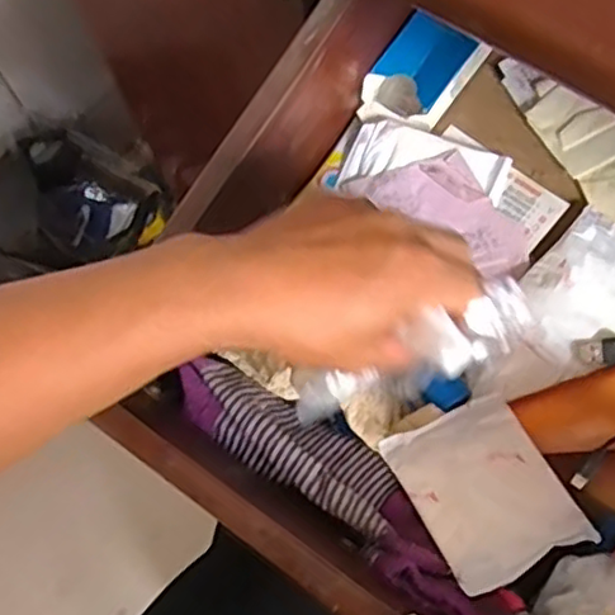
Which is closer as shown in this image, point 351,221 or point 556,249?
point 351,221

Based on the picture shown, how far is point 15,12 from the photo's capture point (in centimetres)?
84.2

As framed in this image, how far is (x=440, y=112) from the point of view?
46.2cm

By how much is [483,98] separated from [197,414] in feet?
0.827

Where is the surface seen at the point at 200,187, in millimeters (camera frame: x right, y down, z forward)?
(-54, -62, 399)

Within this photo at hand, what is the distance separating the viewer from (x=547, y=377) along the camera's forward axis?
0.411 meters

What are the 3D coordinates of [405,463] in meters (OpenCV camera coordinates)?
(0.050, 0.080, 0.391)

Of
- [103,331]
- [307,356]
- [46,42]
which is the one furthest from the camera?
[46,42]

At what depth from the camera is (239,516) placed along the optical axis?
0.334m

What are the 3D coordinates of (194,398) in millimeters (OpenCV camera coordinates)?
(-58, 48, 407)

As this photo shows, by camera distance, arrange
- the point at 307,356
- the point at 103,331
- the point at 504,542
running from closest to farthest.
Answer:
the point at 103,331, the point at 307,356, the point at 504,542

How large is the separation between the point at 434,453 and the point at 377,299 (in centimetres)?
11.6

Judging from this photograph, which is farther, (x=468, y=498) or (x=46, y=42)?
(x=46, y=42)

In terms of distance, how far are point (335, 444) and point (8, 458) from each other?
0.522 feet

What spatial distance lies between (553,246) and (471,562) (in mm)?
182

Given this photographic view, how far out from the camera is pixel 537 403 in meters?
0.406

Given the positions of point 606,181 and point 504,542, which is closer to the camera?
point 504,542

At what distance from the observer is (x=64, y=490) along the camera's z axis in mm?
976

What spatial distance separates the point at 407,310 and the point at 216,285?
0.282ft

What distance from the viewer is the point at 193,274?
11.48 inches

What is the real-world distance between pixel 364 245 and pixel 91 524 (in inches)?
29.77

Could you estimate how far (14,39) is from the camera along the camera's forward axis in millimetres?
861

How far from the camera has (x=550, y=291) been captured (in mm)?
414
